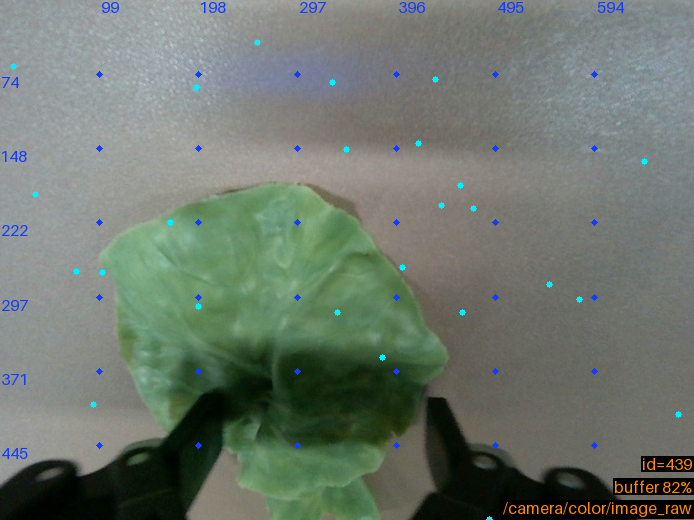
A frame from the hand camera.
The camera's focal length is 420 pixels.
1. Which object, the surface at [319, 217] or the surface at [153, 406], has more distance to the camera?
the surface at [153, 406]
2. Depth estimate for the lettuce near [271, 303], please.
roughly 13.3 cm
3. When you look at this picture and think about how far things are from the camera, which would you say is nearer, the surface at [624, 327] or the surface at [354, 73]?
the surface at [354, 73]
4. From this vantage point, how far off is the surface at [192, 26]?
roughly 10.6 cm
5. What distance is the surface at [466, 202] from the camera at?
roughly 12.4 cm
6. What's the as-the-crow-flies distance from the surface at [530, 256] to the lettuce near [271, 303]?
roughly 8.3 cm
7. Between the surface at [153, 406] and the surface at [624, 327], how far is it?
roughly 16.7 cm
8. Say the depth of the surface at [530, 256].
roughly 13.1 cm
